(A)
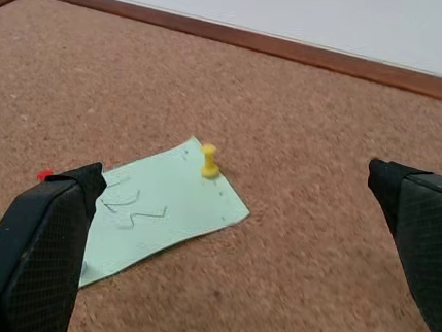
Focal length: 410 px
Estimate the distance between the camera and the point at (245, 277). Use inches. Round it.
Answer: 6 inches.
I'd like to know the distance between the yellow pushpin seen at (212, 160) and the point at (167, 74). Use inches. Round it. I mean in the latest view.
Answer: 3 inches.
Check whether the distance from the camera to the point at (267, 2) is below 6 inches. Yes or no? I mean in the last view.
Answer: No.
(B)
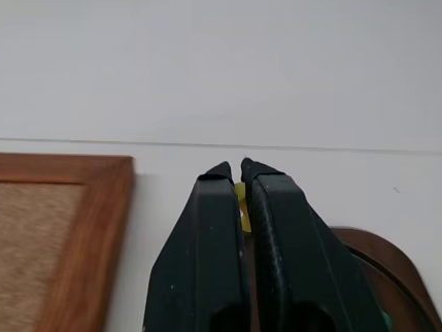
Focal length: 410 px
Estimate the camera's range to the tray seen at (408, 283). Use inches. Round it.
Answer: 6 inches.
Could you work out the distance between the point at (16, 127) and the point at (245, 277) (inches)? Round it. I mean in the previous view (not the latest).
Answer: 6 inches.
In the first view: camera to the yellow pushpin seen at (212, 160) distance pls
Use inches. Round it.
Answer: 7 inches.
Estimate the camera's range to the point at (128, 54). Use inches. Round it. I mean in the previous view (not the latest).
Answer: 10 inches.
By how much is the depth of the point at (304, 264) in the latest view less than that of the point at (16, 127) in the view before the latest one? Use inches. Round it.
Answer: 5 inches.
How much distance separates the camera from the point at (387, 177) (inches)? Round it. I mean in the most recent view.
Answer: 9 inches.
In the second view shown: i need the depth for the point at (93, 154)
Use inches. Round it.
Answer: 8 inches.
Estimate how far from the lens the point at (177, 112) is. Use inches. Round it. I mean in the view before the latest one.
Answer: 8 inches.
